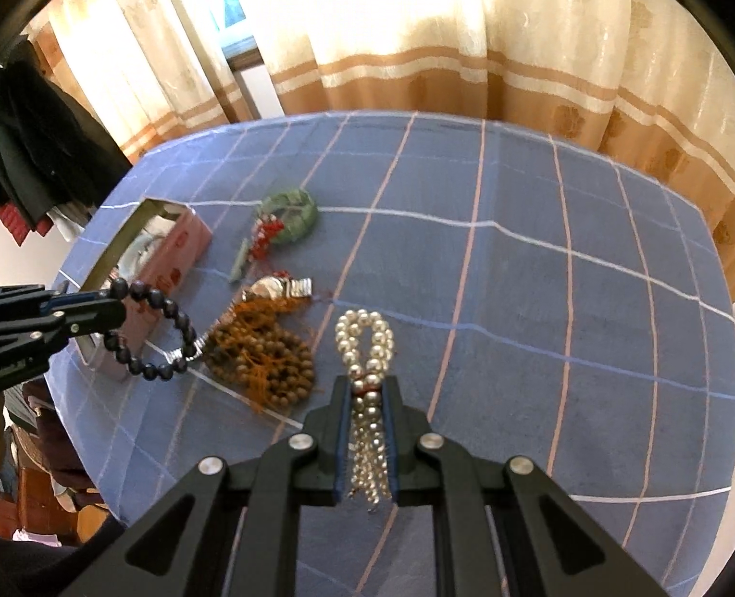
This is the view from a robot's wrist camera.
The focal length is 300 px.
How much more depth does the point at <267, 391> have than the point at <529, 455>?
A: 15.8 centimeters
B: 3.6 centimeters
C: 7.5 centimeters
B: 3.6 centimeters
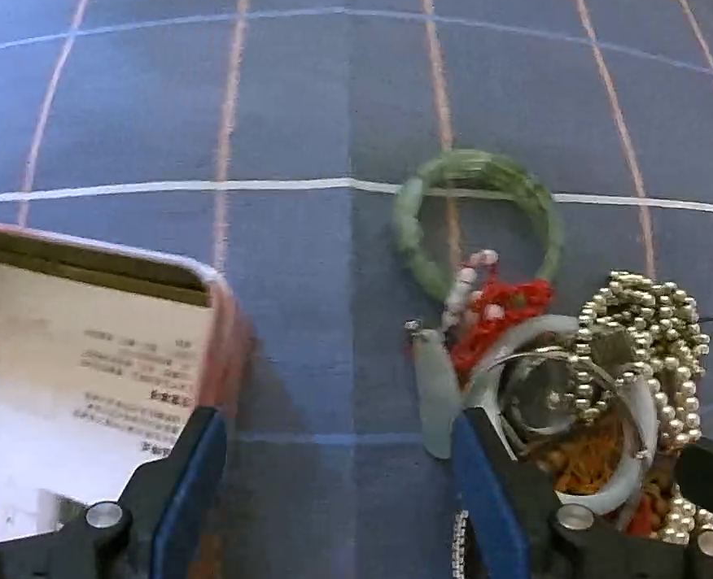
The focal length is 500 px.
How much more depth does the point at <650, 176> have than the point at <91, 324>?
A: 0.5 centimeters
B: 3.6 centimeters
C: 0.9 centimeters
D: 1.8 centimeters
B: 3.6 centimeters
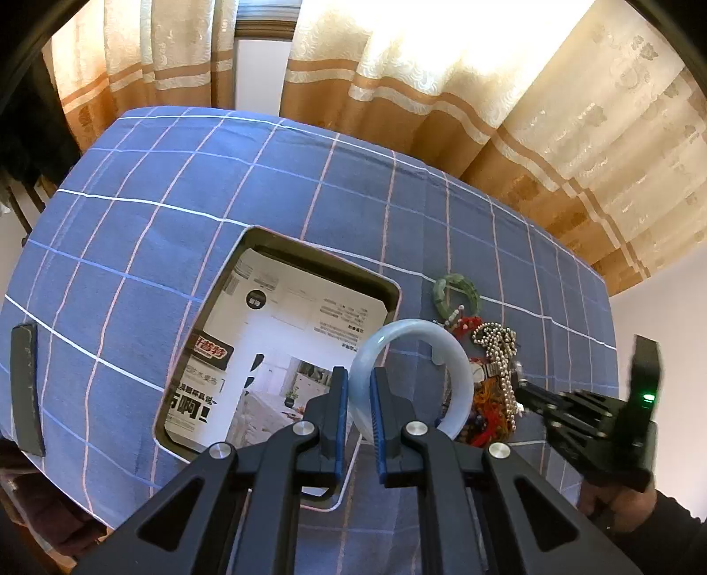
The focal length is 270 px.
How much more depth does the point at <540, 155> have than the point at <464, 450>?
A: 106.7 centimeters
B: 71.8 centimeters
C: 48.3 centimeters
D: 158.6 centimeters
C: 48.3 centimeters
